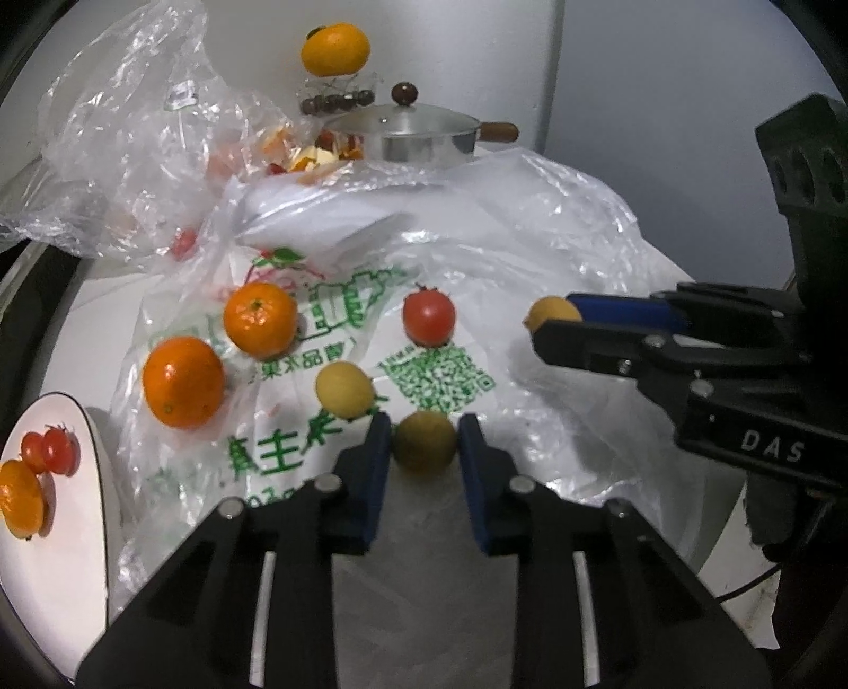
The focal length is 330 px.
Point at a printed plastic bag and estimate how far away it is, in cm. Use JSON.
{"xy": [502, 230], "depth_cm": 16.4}
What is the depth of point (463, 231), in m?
0.177
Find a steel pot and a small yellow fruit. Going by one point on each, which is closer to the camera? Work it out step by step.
Steel pot: at (407, 130), depth ≈ 26.5 cm
Small yellow fruit: at (345, 393), depth ≈ 13.1 cm
Depths: 13.1 < 26.5
Closer: small yellow fruit
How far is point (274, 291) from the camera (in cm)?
15.0
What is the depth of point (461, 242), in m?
0.185
